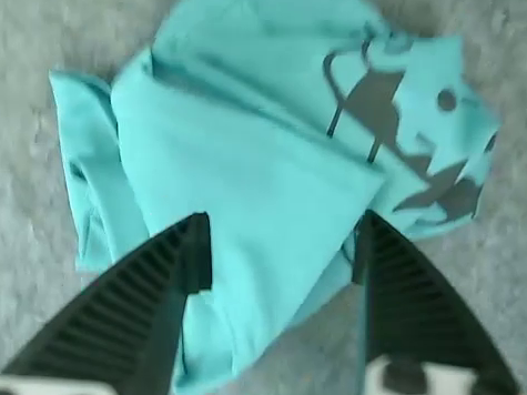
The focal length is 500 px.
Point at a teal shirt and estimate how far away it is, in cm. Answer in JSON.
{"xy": [263, 157], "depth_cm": 21.4}
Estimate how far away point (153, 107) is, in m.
0.213
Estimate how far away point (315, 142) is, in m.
0.212
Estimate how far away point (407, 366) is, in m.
0.078
